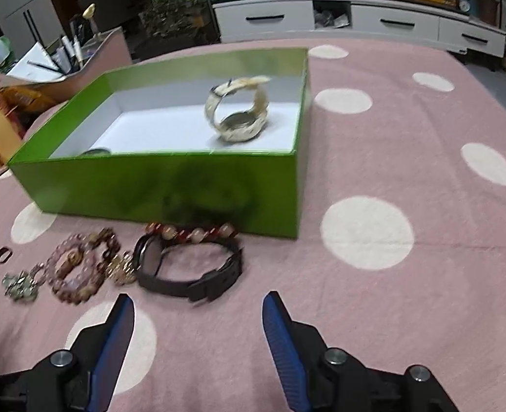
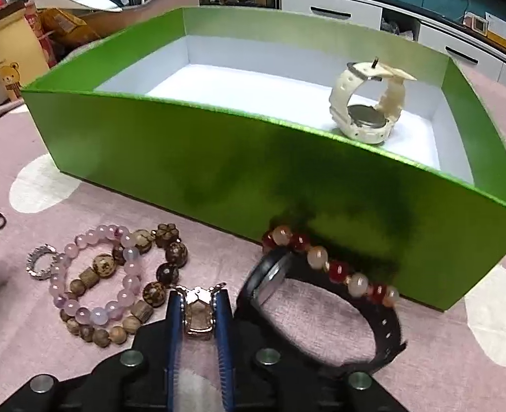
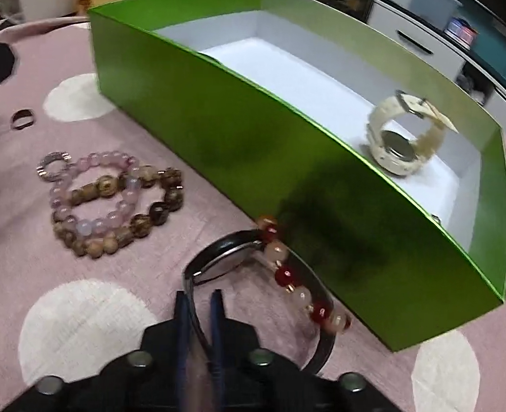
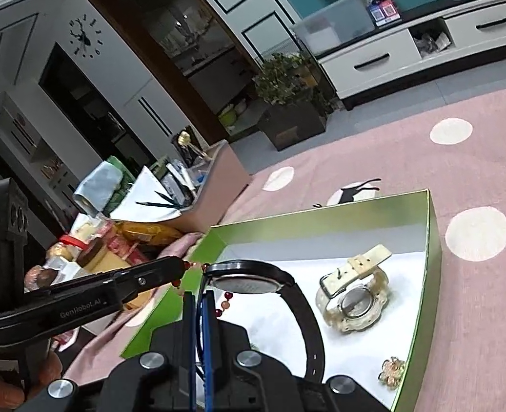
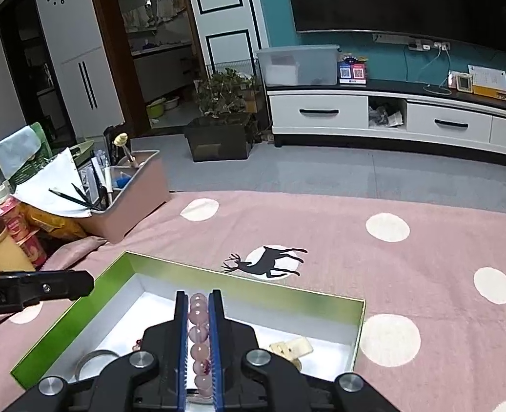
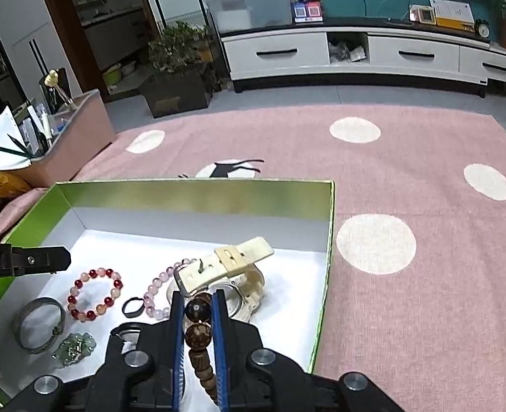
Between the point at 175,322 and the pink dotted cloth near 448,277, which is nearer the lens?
The point at 175,322.
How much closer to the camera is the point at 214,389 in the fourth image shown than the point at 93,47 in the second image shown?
11.5cm.
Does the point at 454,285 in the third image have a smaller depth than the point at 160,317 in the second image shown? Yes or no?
Yes.
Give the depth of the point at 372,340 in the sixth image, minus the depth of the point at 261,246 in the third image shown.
5.5cm.
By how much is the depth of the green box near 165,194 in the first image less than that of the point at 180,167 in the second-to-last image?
165.1cm.
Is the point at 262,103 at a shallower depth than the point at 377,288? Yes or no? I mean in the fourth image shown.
No.
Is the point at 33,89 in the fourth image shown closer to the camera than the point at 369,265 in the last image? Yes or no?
No.
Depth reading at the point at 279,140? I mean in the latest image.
~39.8cm.
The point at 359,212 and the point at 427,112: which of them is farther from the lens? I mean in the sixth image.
The point at 427,112.
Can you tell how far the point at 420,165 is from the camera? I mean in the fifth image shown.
~152.7cm.
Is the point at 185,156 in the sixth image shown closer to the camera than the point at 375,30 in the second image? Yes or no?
No.
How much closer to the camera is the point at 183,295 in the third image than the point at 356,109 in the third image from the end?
163.3cm.
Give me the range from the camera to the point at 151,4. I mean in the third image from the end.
~336.9cm.
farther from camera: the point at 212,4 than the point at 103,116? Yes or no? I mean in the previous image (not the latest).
No.
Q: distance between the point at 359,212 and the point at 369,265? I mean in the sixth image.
~6.2cm.
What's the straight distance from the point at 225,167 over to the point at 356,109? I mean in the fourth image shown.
~145.8cm.
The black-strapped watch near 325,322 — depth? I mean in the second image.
~12.9cm.
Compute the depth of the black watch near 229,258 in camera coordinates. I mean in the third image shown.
~13.0cm.
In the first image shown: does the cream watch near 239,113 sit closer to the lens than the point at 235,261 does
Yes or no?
No.
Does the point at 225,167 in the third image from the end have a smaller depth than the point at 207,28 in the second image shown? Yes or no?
No.
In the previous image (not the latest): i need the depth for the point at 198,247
~44.7cm.
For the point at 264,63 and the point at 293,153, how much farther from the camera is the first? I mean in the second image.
~18.0cm.
